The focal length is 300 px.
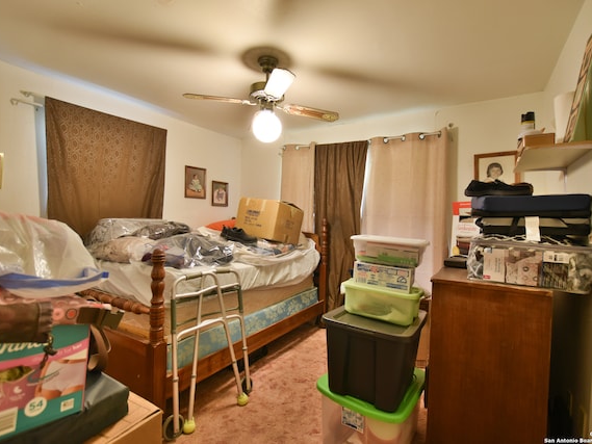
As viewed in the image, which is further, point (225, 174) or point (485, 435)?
point (225, 174)

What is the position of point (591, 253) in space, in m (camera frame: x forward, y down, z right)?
(1.09, 0.12, 1.10)

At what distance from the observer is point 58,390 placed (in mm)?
654

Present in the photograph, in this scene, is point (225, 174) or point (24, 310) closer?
point (24, 310)

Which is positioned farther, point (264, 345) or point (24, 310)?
point (264, 345)

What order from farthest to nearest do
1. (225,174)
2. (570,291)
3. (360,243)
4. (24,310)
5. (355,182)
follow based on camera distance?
(225,174)
(355,182)
(360,243)
(570,291)
(24,310)

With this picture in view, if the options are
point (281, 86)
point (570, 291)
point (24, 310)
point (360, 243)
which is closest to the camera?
point (24, 310)

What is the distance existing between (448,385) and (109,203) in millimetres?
3001

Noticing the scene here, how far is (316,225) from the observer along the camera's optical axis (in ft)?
11.8

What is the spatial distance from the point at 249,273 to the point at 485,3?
2.16 metres

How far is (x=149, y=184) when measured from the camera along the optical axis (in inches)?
124

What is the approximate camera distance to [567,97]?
133 cm

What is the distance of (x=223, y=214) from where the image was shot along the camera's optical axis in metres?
4.15

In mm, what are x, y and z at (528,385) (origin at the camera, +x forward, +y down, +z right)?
(1111, 617, 876)

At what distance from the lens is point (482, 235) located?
1.39 meters

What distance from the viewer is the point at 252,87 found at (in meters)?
2.23

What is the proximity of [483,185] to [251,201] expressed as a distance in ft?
7.42

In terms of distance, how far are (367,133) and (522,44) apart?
66.2 inches

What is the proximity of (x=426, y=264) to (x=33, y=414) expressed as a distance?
9.86 feet

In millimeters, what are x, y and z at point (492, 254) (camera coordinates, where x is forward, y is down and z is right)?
(1243, 136, 829)

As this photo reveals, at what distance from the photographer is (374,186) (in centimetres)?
327

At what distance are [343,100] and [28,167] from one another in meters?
2.72

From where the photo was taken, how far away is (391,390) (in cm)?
129
